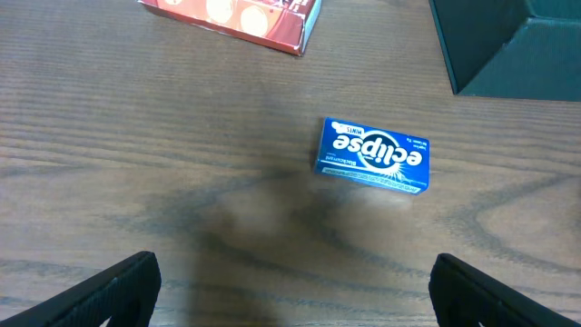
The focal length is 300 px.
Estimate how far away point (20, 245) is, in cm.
17.9
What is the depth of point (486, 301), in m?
0.07
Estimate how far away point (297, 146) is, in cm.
22.2
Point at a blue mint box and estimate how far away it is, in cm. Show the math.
Pixel: (376, 157)
Edges: (320, 144), (428, 168)
Apparent span = sqrt((428 - 320)^2 + (168 - 144)^2) = 111 px
Physical span ≈ 7.5 cm
Distance from the camera = focal length * physical span / apparent span = 300 * 7.5 / 111 = 20.3 cm
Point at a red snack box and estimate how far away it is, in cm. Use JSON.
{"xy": [273, 23], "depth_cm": 22.7}
